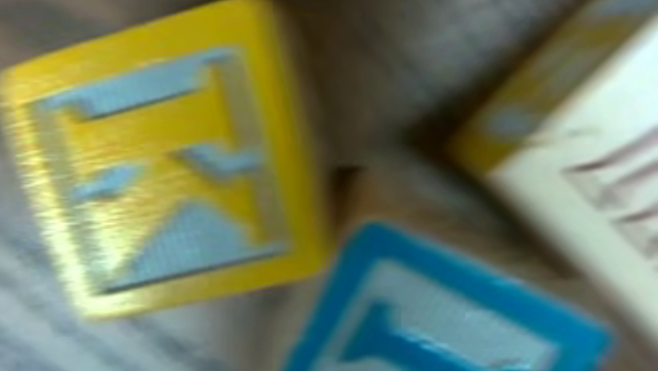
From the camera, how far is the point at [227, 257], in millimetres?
70 millimetres
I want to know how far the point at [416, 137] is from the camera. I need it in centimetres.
9.7 centimetres
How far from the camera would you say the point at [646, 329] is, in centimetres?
7.2 centimetres
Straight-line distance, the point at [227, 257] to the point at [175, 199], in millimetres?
8 millimetres
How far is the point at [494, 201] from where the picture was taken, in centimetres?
9.8 centimetres
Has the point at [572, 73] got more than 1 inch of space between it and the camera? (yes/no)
yes
